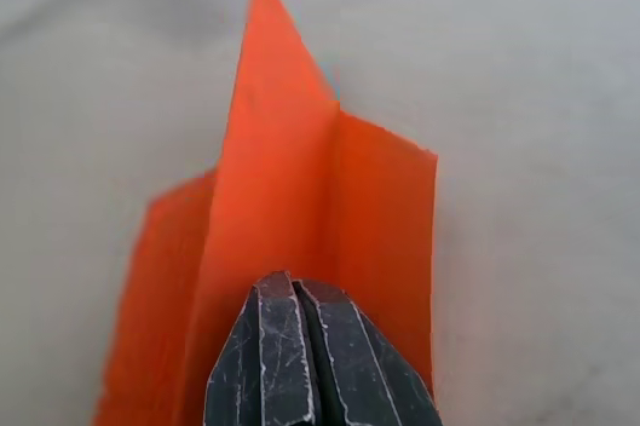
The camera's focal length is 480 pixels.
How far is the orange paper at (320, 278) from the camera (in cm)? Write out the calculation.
True size ≈ 8.1 cm
Endpoints: (142, 235), (428, 305)
Apparent size = sqrt((428 - 142)^2 + (305 - 235)^2) = 294 px
Distance = focal length * true size / apparent size = 480 * 8.1 / 294 = 13.2 cm
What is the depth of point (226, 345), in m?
0.07
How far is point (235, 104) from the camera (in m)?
0.11
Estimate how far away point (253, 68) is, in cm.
11.3
